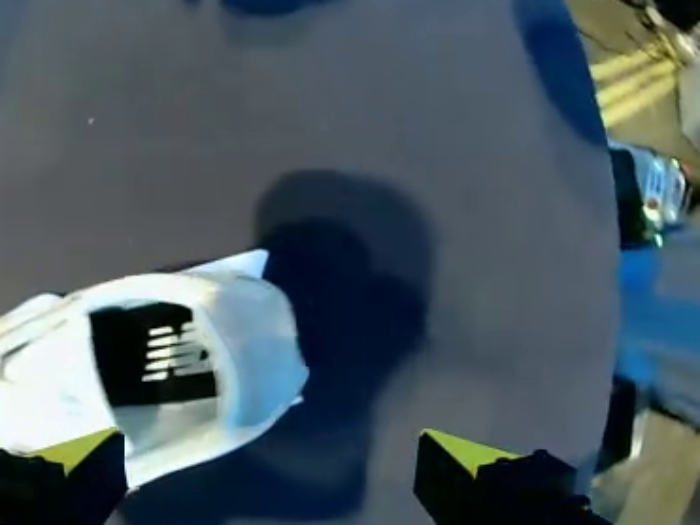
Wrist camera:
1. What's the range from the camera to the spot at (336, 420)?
238 millimetres
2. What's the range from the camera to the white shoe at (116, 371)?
182 millimetres
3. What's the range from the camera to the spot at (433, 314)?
249 millimetres
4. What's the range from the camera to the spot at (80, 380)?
133 millimetres
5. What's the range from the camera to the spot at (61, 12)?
221 millimetres
